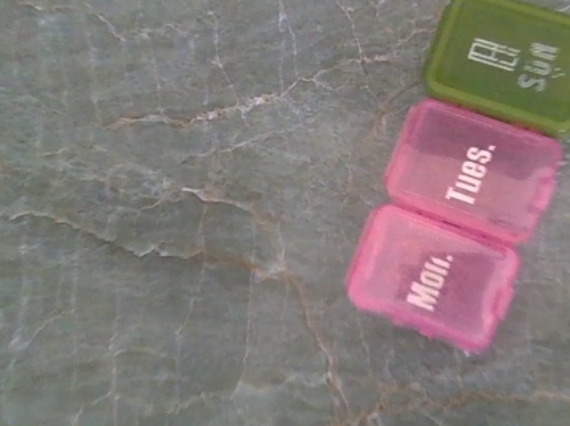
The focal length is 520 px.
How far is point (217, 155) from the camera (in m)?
0.164
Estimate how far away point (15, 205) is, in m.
0.175
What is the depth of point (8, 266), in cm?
17.5
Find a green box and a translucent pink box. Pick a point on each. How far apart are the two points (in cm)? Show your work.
Green box: pixel (522, 63), depth: about 12.6 cm
Translucent pink box: pixel (443, 282), depth: about 12.9 cm
Gap in the image plane: about 5.7 cm
Depth gap = 12.9 - 12.6 = 0.3 cm
Total distance = sqrt(gap in the image plane^2 + depth gap^2) = sqrt(5.7^2 + 0.3^2) = 5.7 cm
